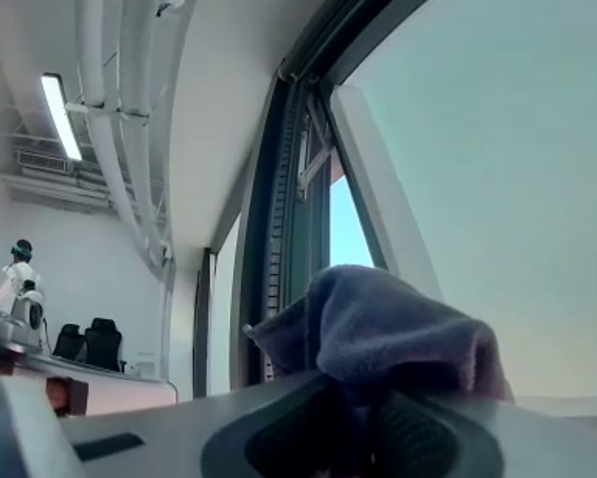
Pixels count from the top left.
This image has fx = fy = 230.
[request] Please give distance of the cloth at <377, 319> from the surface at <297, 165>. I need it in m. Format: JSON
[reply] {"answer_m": 0.356}
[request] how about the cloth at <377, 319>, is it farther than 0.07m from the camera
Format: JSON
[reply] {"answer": true}
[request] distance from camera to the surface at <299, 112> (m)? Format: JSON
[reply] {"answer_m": 0.448}
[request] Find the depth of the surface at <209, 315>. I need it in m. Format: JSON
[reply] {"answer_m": 1.787}
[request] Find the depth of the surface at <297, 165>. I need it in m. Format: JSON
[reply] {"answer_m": 0.408}
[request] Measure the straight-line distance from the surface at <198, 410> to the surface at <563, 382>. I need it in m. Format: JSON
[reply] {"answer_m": 0.424}
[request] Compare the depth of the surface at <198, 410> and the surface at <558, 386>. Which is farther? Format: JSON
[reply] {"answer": "surface at <558, 386>"}
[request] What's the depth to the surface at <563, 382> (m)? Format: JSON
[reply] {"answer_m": 0.156}
